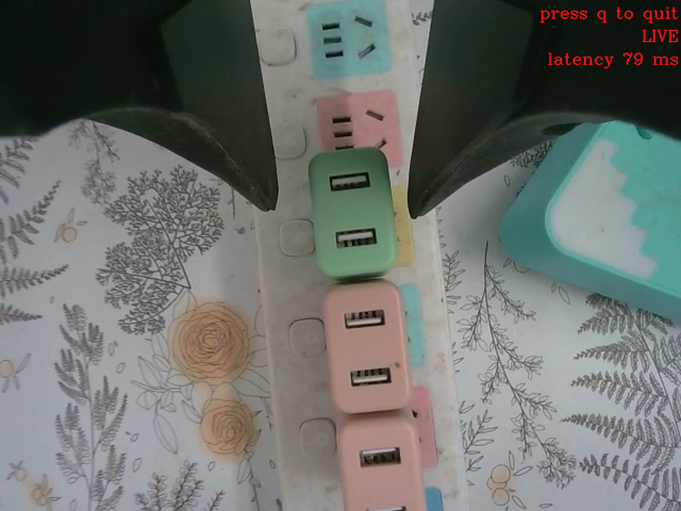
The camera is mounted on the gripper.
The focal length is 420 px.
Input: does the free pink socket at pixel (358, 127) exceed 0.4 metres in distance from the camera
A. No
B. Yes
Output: A.
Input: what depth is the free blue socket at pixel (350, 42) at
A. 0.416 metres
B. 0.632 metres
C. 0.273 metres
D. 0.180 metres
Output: D.
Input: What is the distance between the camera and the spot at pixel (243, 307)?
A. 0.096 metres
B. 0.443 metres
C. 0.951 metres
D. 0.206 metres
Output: D.
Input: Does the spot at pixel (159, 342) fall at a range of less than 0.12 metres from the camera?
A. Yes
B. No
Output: B.
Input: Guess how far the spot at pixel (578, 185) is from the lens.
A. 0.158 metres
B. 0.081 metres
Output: A.
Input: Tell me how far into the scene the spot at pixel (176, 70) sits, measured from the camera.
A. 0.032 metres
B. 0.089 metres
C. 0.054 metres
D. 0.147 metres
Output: C.
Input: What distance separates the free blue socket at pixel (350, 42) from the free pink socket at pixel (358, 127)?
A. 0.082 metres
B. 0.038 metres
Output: B.
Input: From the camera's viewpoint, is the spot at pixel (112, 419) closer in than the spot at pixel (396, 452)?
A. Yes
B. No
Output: B.
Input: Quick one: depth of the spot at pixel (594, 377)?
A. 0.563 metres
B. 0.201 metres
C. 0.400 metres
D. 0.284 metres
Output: B.
